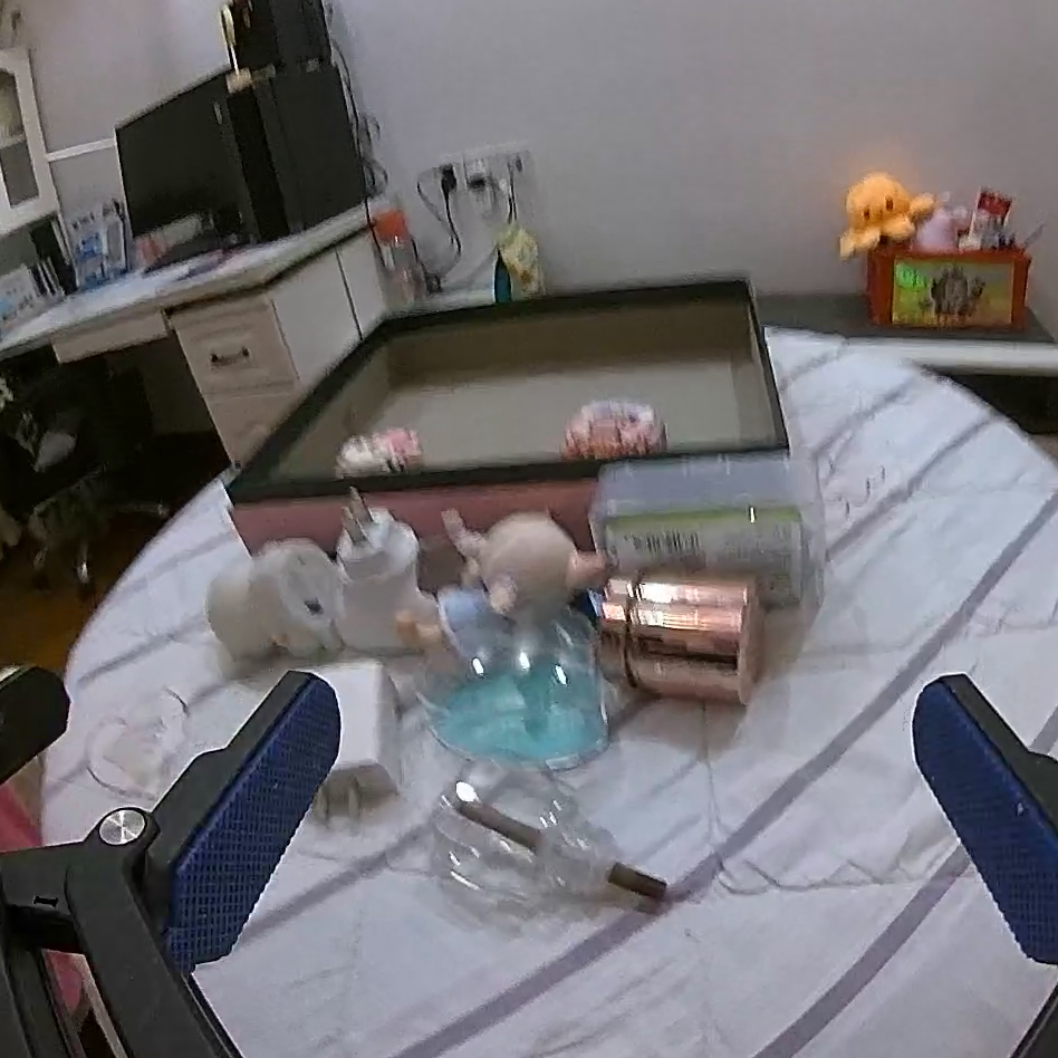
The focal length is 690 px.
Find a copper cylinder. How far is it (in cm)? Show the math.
Pixel: (675, 635)
Edge pixels: (673, 695), (686, 573)
Span in pixels = √((686 - 673)² + (695 - 573)²) = 123 px
Physical span ≈ 4.3 cm
Depth = focal length · physical span / span in pixels = 690 · 4.3 / 123 = 24.1 cm
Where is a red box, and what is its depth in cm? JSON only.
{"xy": [916, 287], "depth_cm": 121.8}
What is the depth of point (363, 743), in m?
0.219
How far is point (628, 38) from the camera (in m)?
1.239
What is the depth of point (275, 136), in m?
1.171
